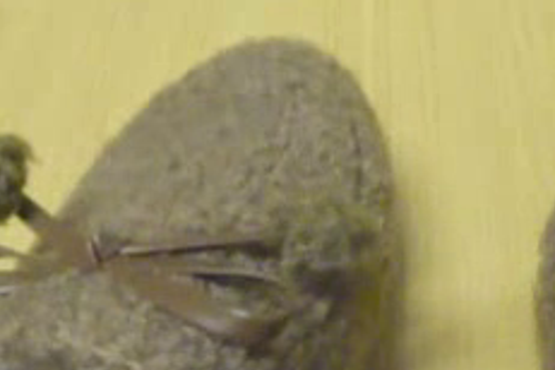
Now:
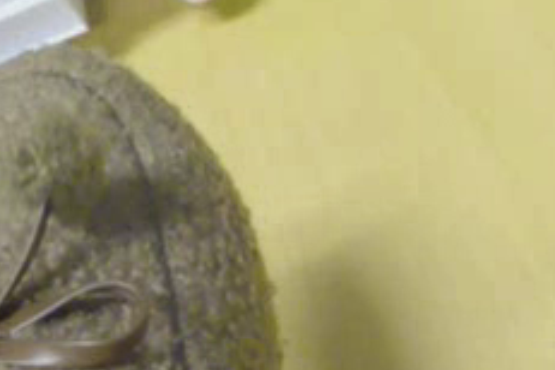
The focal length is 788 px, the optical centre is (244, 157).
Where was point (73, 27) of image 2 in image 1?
out of view
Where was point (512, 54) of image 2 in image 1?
out of view
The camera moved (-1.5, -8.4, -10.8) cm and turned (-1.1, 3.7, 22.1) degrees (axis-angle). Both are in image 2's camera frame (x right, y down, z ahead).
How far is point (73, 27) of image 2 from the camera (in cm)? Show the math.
In image 1: out of view, so can't triangulate
Depth by eye ≈ 45.7 cm
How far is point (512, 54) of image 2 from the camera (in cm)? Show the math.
In image 1: out of view, so can't triangulate
Depth by eye ≈ 40.5 cm
